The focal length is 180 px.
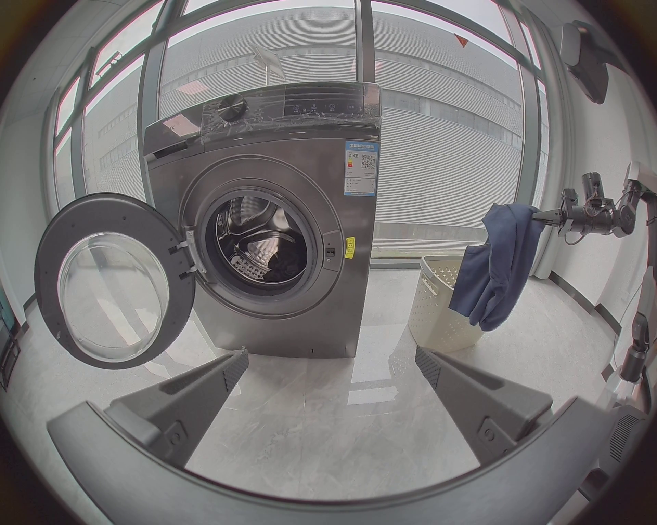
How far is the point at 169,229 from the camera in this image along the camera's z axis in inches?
13.53

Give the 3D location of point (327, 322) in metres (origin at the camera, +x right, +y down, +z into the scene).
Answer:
(-0.001, 0.189, 0.535)

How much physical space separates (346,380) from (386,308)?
456mm

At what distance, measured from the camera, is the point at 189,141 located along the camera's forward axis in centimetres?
28.2

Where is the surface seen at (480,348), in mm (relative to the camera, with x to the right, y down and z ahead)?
(707, 405, 618)

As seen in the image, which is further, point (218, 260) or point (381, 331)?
point (381, 331)

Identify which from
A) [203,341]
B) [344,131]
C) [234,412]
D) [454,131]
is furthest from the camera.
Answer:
[454,131]

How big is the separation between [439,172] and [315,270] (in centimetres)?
118.5

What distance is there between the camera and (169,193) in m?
0.344

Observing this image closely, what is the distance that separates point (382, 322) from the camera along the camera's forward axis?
826 mm

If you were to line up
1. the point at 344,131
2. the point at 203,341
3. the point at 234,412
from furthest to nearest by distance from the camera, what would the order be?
the point at 203,341 > the point at 234,412 > the point at 344,131

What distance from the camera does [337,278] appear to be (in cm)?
45.8

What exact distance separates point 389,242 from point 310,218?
1.025 meters

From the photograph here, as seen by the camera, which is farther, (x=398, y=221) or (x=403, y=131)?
(x=398, y=221)

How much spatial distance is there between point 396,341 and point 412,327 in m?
0.100

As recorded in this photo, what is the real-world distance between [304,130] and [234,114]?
143mm

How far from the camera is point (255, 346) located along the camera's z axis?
0.609 metres

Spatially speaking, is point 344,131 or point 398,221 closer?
point 344,131

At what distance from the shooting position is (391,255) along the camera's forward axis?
1335 mm

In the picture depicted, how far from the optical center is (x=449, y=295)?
489mm

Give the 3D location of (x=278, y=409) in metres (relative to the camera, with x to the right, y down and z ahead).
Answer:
(-0.163, 0.486, 0.466)

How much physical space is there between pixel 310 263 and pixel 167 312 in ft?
1.386

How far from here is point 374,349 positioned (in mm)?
687
